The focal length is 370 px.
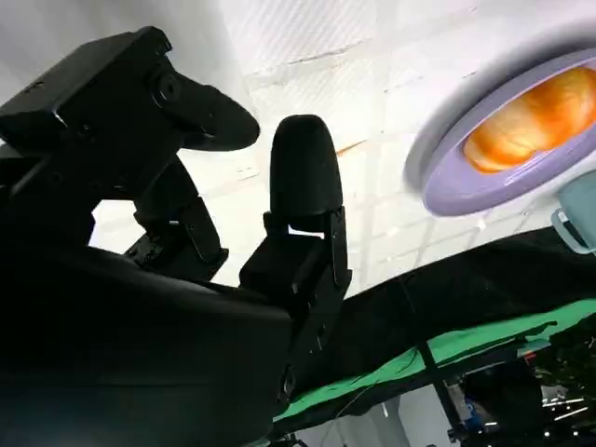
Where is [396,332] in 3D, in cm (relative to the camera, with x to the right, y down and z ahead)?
(21.9, 23.7, 81.5)

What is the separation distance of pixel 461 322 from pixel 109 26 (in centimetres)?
85.8

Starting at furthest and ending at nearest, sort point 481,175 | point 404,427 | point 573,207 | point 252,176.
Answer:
1. point 404,427
2. point 573,207
3. point 481,175
4. point 252,176

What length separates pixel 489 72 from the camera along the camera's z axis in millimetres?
255

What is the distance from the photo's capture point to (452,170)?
1.136 feet

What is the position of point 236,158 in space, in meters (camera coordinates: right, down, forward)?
(-0.044, -0.048, 0.257)

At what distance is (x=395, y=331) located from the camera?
0.815m

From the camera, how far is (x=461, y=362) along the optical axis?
3.887 feet

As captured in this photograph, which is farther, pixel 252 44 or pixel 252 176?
pixel 252 176

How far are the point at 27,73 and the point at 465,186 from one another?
1.196 feet

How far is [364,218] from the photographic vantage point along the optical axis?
388 millimetres

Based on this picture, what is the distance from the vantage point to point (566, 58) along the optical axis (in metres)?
0.241

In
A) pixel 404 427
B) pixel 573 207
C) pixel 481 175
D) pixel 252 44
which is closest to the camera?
pixel 252 44

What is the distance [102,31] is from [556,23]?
0.270 metres

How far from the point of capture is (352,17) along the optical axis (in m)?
0.191

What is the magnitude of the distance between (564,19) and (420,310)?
70.1cm

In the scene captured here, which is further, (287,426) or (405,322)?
(287,426)

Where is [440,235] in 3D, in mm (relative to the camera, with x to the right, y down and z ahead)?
(193, 11, 497)

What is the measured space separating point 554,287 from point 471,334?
0.744ft

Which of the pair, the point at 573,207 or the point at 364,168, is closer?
the point at 364,168

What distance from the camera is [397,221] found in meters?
0.419

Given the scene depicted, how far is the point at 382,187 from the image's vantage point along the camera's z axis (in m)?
0.347

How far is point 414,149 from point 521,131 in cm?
7.9
